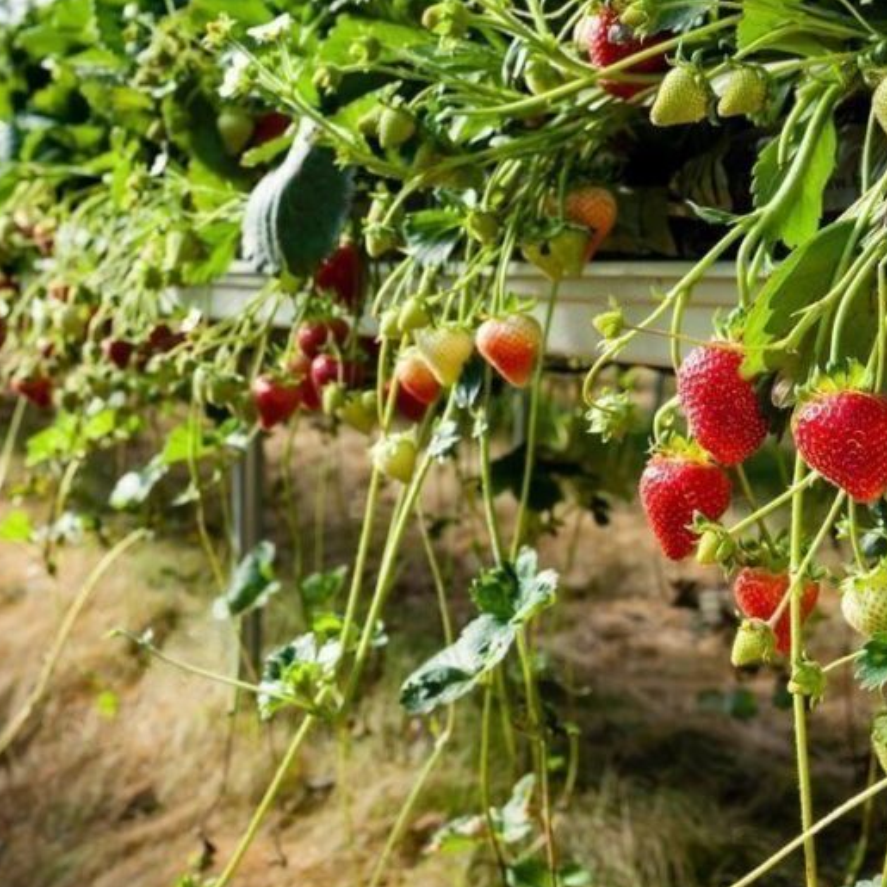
breadth of the strawberry leaf located at (x=297, y=210):
3 in
lens-to-strawberry leaf located at (x=297, y=210) distance:
37 in
